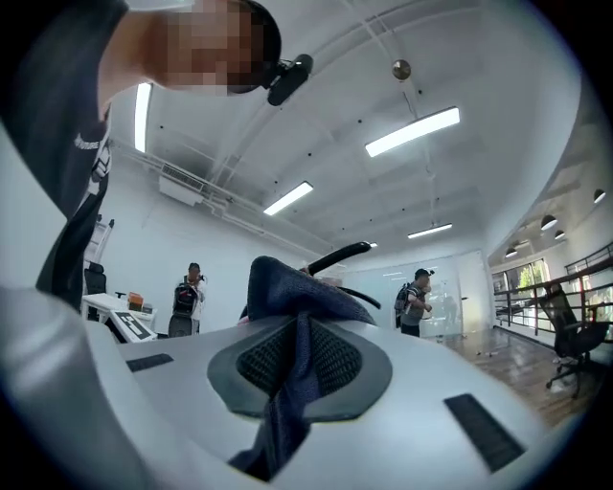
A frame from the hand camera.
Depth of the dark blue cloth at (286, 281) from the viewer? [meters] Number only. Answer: 0.107
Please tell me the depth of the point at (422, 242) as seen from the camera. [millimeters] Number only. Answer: 3915
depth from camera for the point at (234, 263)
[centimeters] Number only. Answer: 335.1
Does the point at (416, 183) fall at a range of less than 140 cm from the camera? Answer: no
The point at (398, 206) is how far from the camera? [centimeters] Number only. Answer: 353.1
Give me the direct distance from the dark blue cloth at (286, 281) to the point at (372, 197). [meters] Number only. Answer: 3.962
